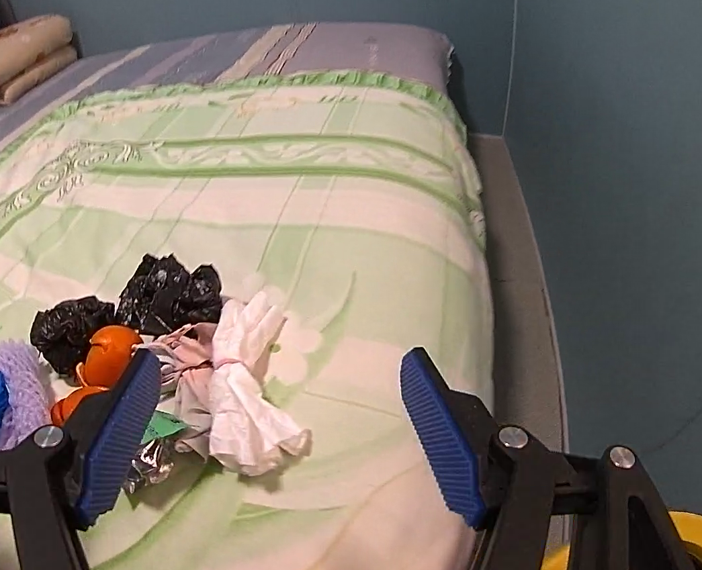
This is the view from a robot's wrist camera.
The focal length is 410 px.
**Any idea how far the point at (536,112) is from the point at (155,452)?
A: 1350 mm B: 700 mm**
A

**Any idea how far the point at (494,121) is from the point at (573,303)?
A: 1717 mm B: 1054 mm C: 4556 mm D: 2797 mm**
B

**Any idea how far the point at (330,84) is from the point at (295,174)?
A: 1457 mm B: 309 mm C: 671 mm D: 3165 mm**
B

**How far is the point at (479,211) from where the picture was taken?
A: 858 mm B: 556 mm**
B

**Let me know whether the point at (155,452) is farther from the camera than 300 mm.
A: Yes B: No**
B

